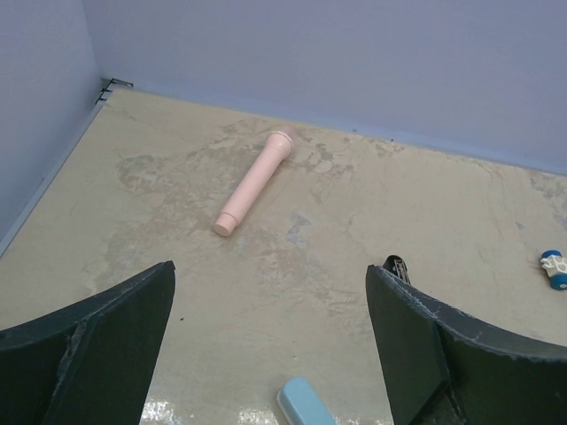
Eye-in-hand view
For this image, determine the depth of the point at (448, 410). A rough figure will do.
3 inches
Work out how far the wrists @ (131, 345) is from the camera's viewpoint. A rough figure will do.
4 inches
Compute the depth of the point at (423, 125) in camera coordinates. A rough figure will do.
28 inches
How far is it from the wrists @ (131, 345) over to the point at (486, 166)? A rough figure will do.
31 inches
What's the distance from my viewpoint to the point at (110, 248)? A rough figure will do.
17 inches
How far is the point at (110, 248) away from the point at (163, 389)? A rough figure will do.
7 inches
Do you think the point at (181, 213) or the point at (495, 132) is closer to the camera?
The point at (181, 213)
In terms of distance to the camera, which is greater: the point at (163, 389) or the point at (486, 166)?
The point at (486, 166)
